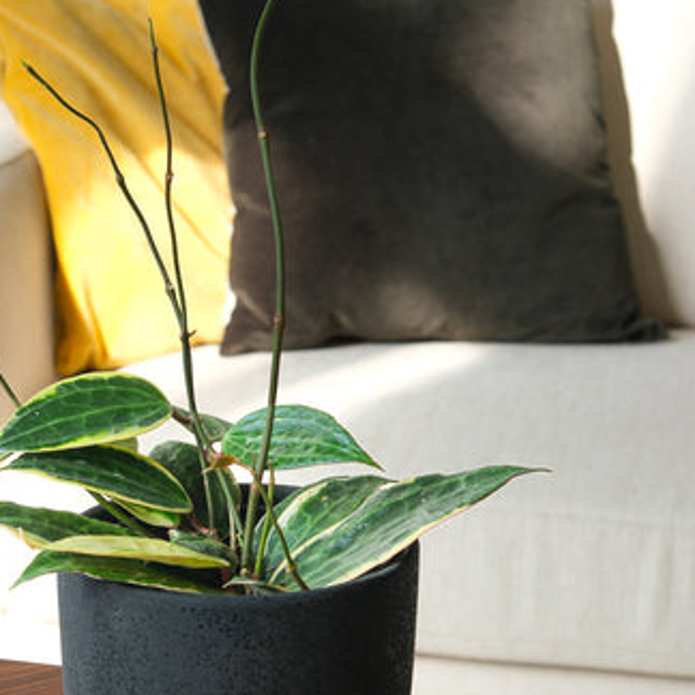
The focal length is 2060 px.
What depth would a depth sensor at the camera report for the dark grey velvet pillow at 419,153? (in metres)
2.09 m
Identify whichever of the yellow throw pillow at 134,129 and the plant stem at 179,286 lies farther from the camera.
The yellow throw pillow
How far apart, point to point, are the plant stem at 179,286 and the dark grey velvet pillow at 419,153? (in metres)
1.13 m
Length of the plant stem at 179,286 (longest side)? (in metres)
0.25 m
